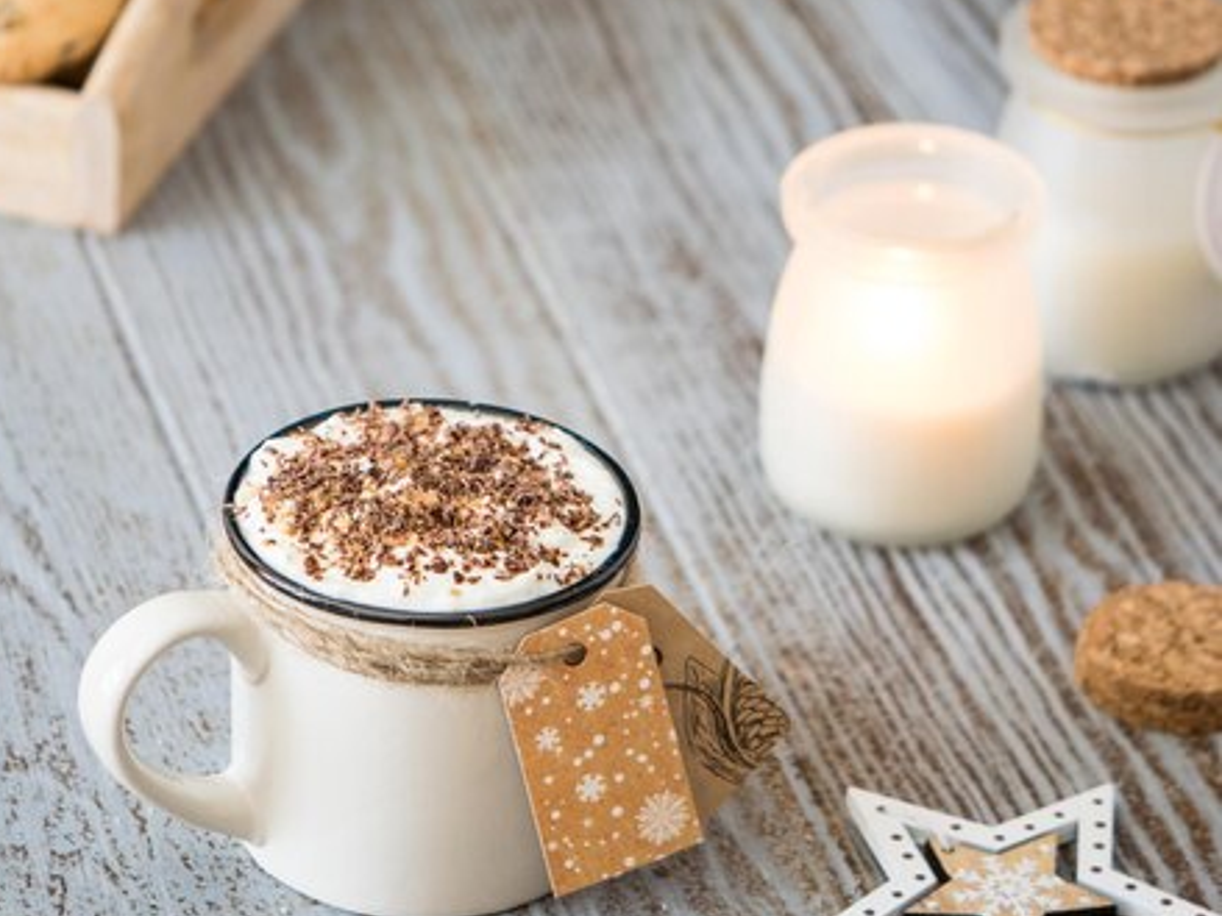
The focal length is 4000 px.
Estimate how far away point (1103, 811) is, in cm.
85.9
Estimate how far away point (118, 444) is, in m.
0.980
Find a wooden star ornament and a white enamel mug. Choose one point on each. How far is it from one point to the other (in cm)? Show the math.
Wooden star ornament: pixel (1006, 895), depth ~ 83.0 cm
White enamel mug: pixel (352, 741), depth ~ 79.9 cm
Offset in the image plane ~ 13.9 cm
Depth offset = 83.0 - 79.9 = 3.1 cm
Distance = sqrt(offset in the image plane**2 + depth offset**2) = sqrt(13.9**2 + 3.1**2) = 14.2 cm
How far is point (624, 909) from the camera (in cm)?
83.5
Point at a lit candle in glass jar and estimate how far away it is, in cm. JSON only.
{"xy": [906, 335], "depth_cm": 93.2}
